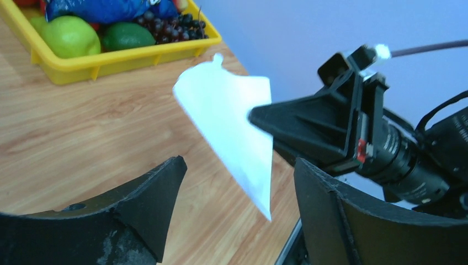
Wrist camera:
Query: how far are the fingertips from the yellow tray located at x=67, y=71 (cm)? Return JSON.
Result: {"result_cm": 28.6}
